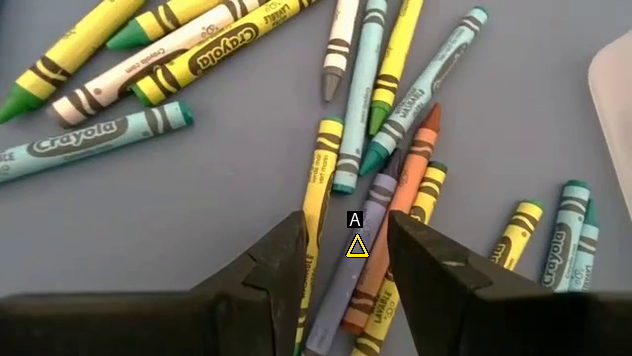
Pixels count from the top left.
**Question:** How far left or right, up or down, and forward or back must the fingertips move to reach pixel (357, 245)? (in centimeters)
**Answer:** right by 0.5 cm, down by 0.9 cm and forward by 0.5 cm

